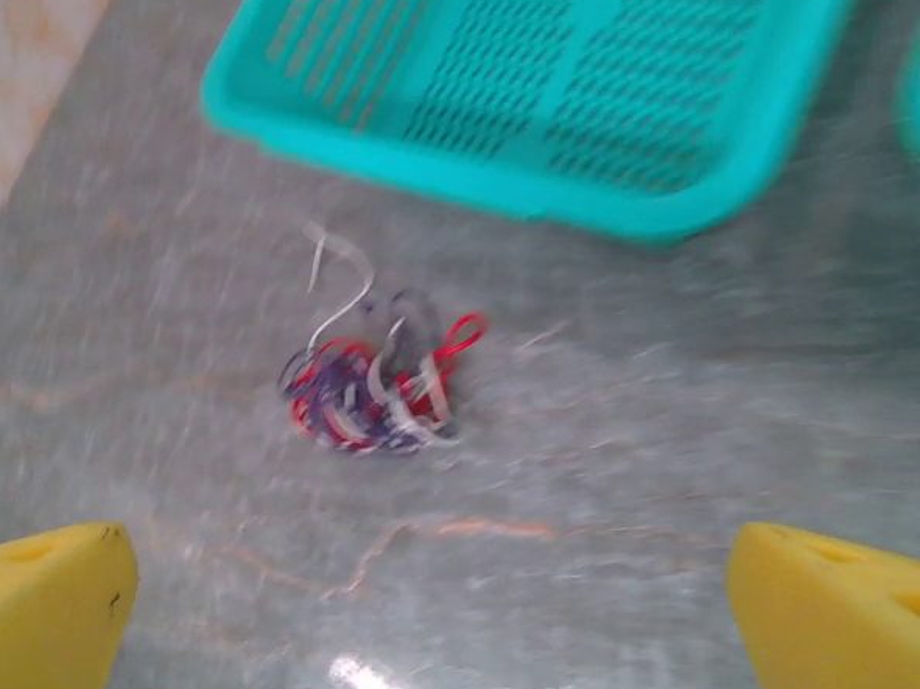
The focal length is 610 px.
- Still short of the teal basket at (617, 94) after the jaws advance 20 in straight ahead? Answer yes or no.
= No
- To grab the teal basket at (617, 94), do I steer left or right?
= right
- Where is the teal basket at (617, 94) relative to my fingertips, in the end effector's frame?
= 3.9 in right / 1.6 in up / 10.6 in forward
